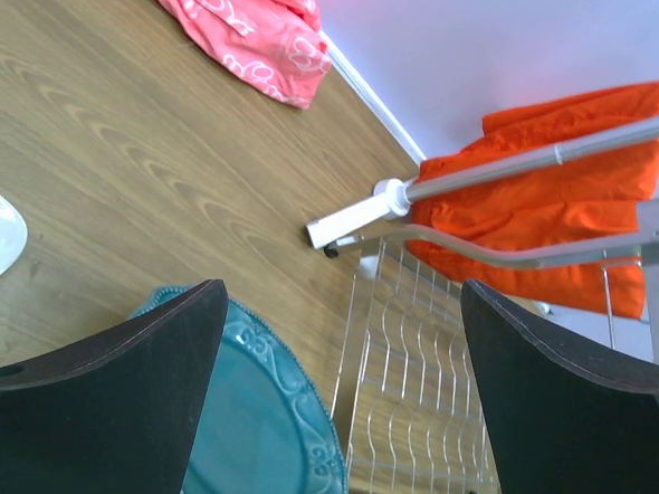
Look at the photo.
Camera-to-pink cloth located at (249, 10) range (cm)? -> 45.6
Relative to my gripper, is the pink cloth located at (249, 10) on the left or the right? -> left
